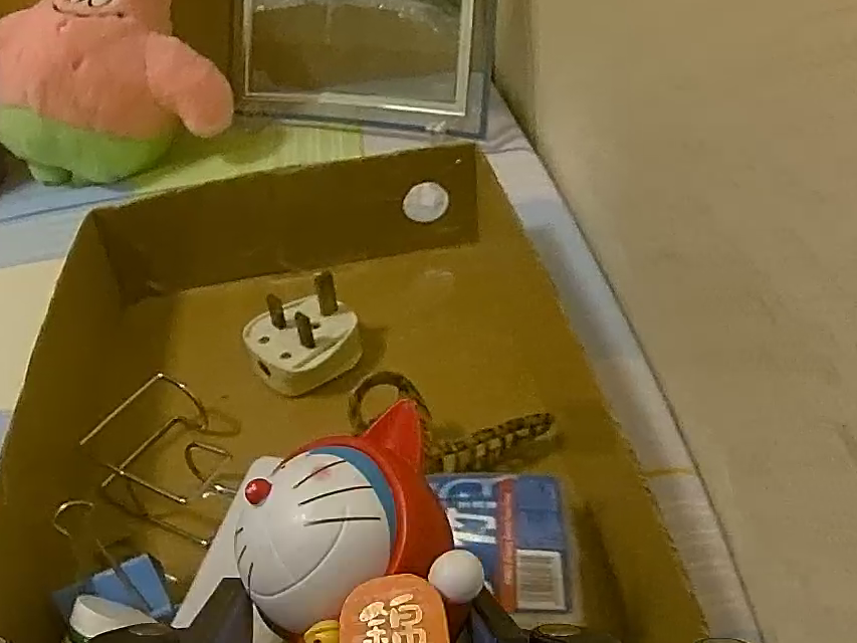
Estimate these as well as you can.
If a gradient fades the image to black at its bottom edge, which of the cat figurine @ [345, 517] or the white plug would be dimmed more?

The cat figurine.

Of two statements, 'the cardboard box @ [161, 285] is left of the centre' and 'the cardboard box @ [161, 285] is right of the centre', which is false, the second or the first?

The second.

